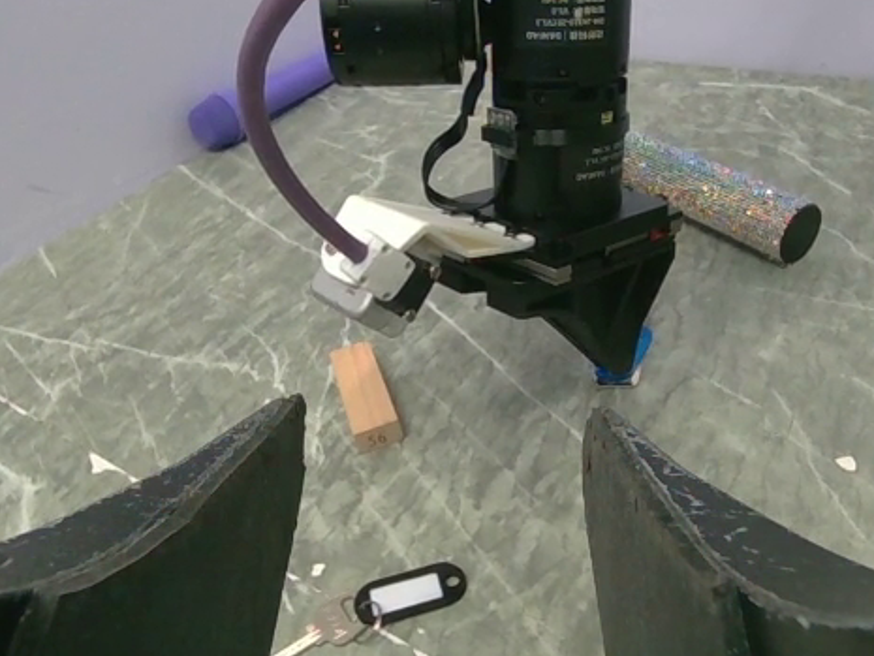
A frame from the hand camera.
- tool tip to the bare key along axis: 0.034 meters
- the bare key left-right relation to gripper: left
